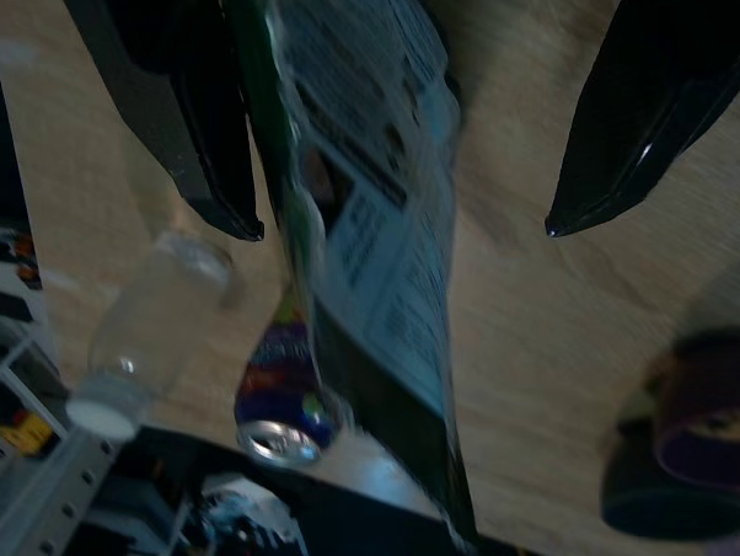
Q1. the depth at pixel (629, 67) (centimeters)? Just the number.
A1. 7.7

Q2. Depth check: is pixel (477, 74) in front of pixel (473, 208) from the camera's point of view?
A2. Yes

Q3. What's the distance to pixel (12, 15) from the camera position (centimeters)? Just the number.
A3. 22.5

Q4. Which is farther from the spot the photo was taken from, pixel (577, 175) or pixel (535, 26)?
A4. pixel (535, 26)

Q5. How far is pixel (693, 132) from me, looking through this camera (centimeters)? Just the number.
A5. 7.2

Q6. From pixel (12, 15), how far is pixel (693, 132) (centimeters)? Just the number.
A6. 28.2

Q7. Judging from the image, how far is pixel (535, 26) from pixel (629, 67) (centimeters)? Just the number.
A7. 12.5

